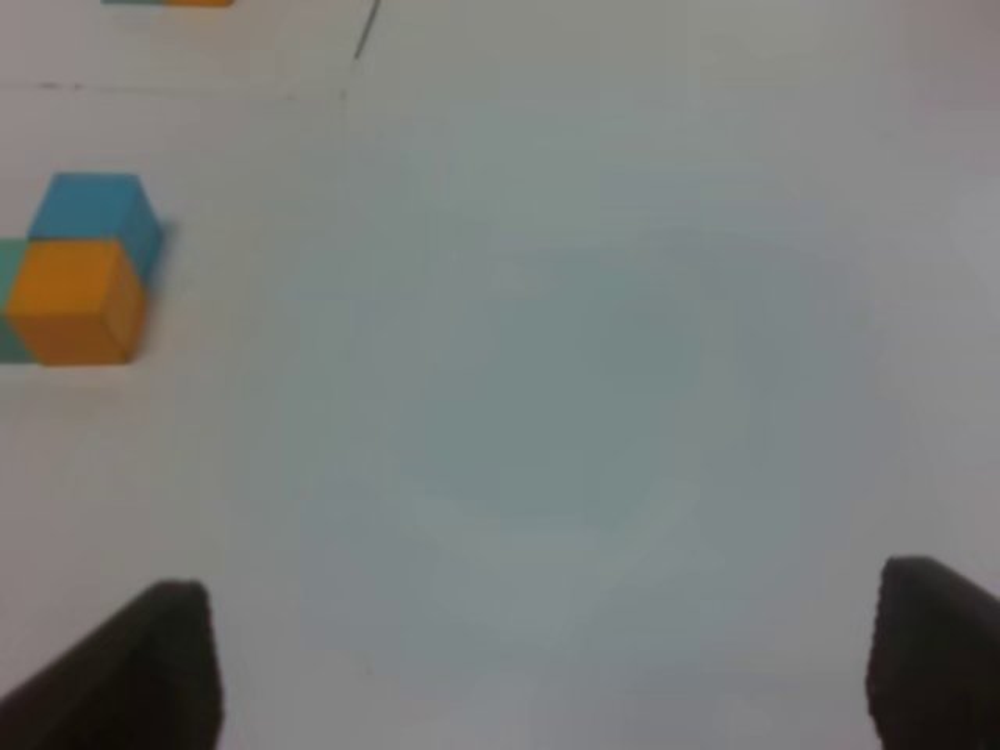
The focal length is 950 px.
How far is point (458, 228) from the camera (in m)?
0.495
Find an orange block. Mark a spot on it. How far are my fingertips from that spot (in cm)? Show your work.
Where the fingertips would meet: at (523, 613), depth: about 12.0 cm
Orange block: at (74, 311), depth: about 41.4 cm
Forward = object depth - fingertip depth = 41.4 - 12.0 = 29.4 cm
Right of the fingertips: about -18.7 cm
Down from the fingertips: about -5.8 cm
Total distance = sqrt(forward^2 + right^2 + down^2) = sqrt(29.4^2 + (-18.7)^2 + (-5.8)^2) = 35.3 cm
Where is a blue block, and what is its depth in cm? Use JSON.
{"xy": [85, 207], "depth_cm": 44.9}
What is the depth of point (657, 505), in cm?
40.1
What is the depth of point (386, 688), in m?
0.357
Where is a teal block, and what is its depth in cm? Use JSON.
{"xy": [11, 249], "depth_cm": 43.2}
